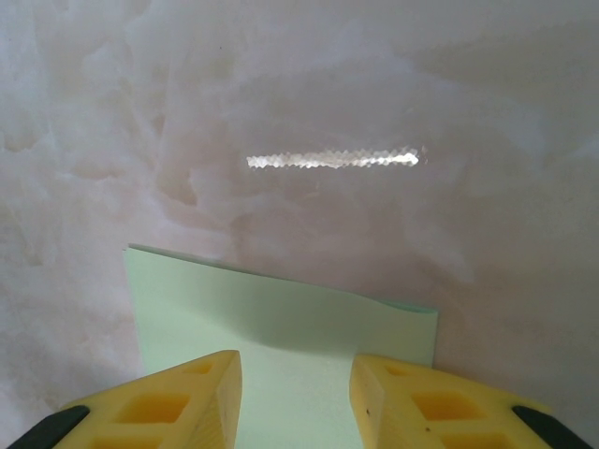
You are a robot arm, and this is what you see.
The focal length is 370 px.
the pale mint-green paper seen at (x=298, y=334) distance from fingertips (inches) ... 0.3
